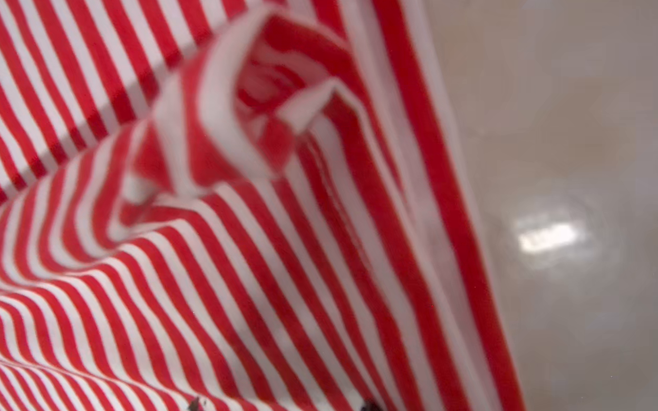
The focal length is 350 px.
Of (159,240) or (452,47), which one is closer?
(452,47)

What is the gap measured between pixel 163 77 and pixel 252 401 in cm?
8.8

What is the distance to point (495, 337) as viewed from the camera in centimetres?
8.3

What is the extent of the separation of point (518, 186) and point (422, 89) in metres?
0.026

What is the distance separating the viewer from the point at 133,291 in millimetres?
101

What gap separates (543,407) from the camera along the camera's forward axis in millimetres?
86

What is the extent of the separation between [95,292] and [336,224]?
3.30 inches

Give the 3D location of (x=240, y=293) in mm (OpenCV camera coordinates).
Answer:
(-24, 22, 93)

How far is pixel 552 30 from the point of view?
67 millimetres

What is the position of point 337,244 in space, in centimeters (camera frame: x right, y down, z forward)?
(0.1, 0.9, 8.3)

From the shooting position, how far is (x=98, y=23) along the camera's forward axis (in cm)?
8.1

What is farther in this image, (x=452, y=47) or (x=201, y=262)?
(x=201, y=262)

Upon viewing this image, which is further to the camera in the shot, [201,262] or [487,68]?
[201,262]

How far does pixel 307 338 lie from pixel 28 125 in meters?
0.097

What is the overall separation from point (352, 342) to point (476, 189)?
44 millimetres

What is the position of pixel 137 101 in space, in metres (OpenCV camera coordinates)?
(-0.048, -0.024, 0.085)

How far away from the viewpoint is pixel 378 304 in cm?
8.4

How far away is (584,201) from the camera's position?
0.241 feet

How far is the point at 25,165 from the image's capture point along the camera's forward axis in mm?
97

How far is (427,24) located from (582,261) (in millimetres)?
53

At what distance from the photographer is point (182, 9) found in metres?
0.077
